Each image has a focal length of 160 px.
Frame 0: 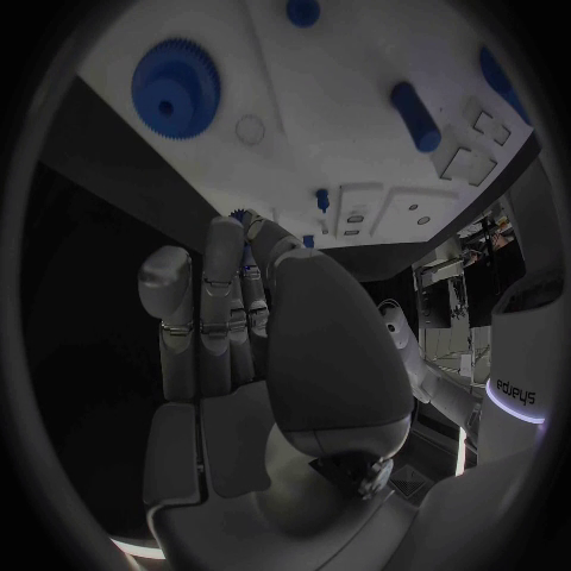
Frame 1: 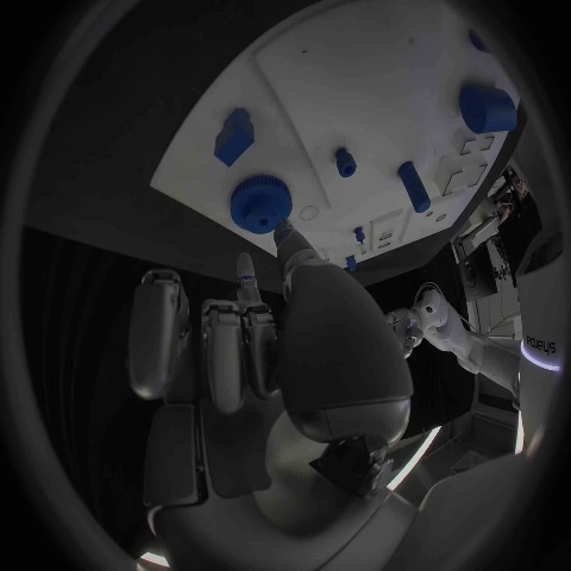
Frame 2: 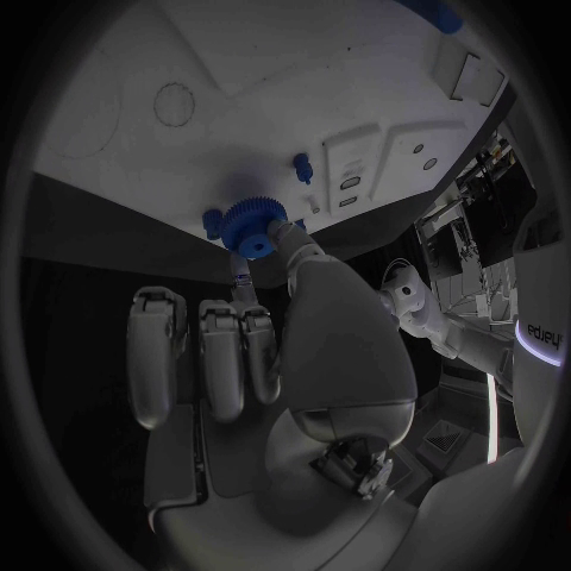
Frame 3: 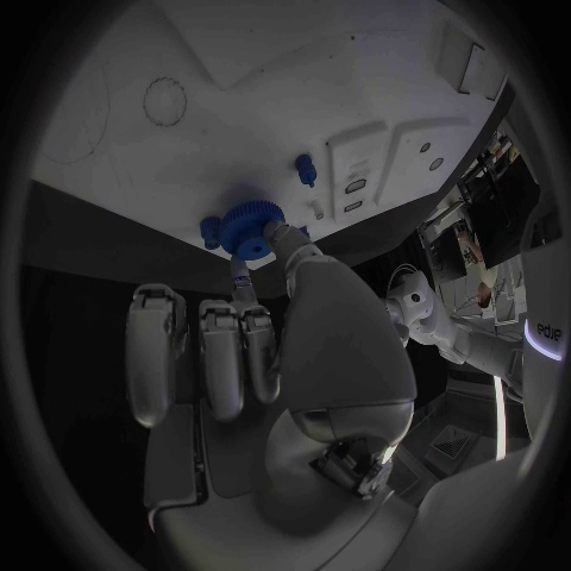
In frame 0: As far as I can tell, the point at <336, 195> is 0.18 m from the camera.
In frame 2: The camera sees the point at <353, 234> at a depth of 0.35 m.
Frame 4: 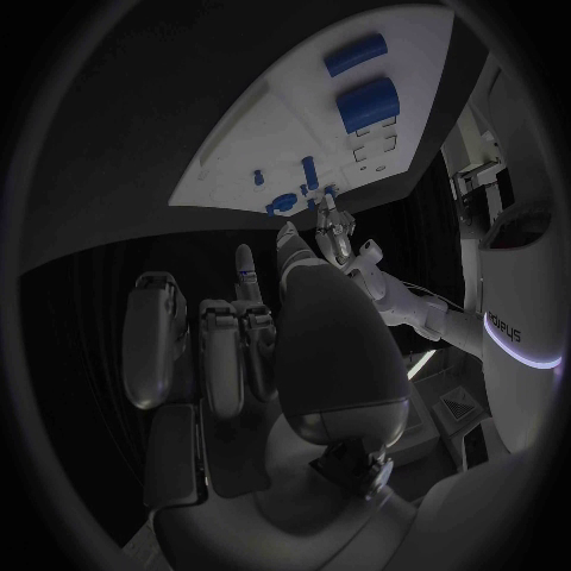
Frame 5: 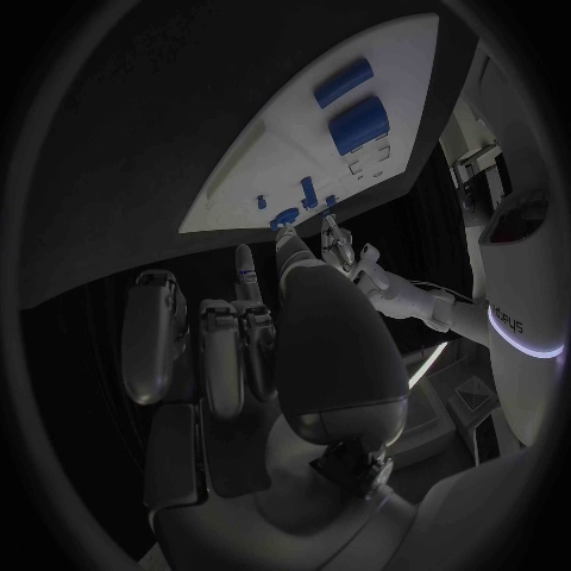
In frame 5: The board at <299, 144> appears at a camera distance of 0.16 m.
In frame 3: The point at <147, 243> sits 0.13 m from the camera.
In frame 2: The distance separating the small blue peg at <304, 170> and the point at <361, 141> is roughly 0.06 m.
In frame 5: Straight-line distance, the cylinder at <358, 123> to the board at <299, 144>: 0.07 m.
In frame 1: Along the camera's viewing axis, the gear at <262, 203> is 0.13 m out.
